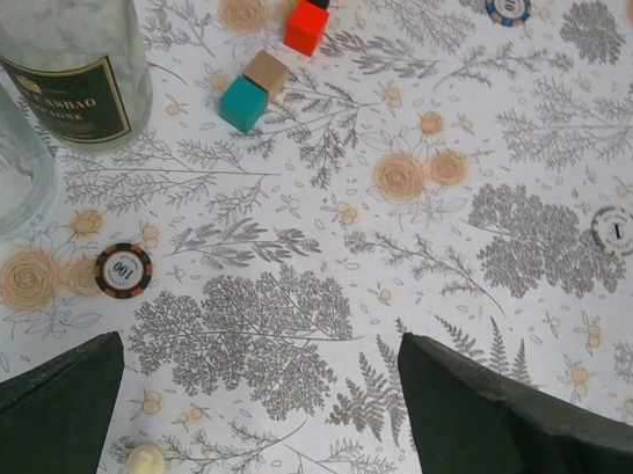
Query: Which way would a fan aimed from the round token at (617,232) at the teal cube at (245,97) push the air, right or left as seen by the camera?
Result: Left
Query: If grasping right here misses the round token at (617,232), was the gripper too far to the right or left in the camera view?
Result: Left
Query: To help a person at the camera spot the poker chip at (122,269), should I tell them it's left or right of the teal cube at (245,97)?
Result: Left
Query: Hand placement for shoving the poker chip at (122,269) away from the gripper: right or left side of it, from the camera's view?
Result: Right
